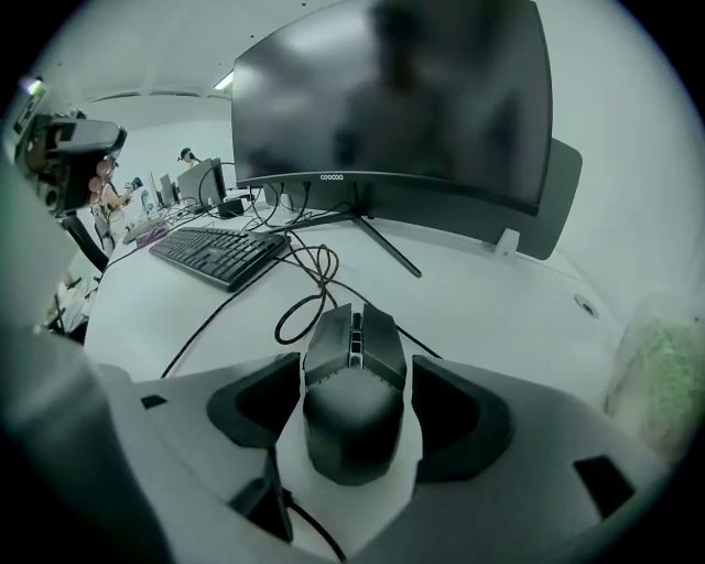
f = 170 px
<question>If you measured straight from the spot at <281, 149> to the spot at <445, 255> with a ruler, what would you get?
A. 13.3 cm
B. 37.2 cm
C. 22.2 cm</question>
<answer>B</answer>
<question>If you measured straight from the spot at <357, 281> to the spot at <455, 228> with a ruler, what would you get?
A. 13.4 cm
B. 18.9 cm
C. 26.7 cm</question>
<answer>C</answer>
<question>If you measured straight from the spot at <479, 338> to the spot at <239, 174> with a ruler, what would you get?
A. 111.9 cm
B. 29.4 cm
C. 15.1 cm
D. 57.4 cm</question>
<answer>D</answer>
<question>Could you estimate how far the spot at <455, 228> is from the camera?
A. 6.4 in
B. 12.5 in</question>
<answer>B</answer>
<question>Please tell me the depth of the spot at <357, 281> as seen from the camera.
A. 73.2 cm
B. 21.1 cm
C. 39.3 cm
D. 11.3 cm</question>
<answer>B</answer>
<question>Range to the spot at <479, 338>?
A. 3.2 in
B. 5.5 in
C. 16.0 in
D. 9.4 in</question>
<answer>B</answer>
